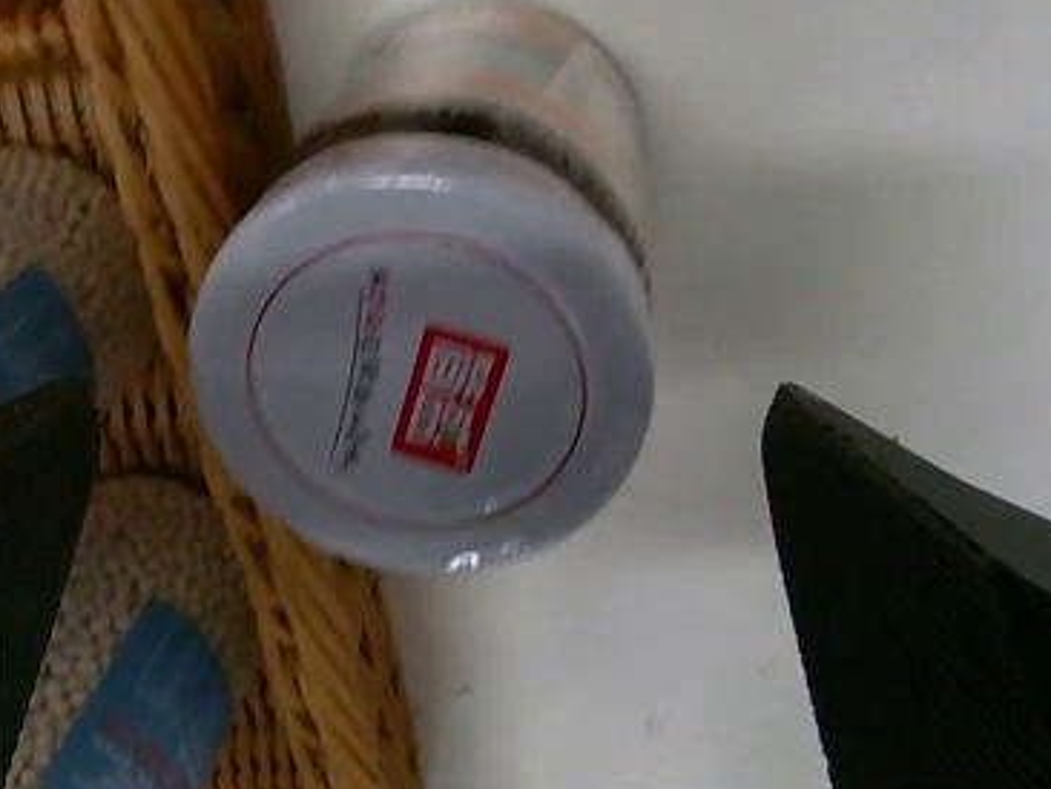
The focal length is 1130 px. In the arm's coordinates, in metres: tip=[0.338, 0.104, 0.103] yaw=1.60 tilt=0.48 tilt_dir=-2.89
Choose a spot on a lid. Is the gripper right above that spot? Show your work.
Lid: pixel (426, 331)
Where the gripper would land: (427, 408)
Gap right in the image ≈ 0.000 m
Gap up in the image ≈ 0.012 m
Image right, in the arm's axes = (cos(yaw), sin(yaw)) = (cos(1.60), sin(1.60)) = (-0.029, 1.000)
Image up, in the arm's axes = (-sin(yaw), cos(yaw)) = (-1.000, -0.029)
Move = gap right × image right + gap up × image up = 0.000 × (-0.029, 1.000) + 0.012 × (-1.000, -0.029) = (-0.012, 0.000) m
Target = tip + move = (0.338, 0.104) + (-0.012, 0.000) = (0.326, 0.104) m
Length of the move = √((-0.012)² + 0.000²) = 0.012 m
Lined up (within 0.02 m)? 0.012 < 0.02, so yes
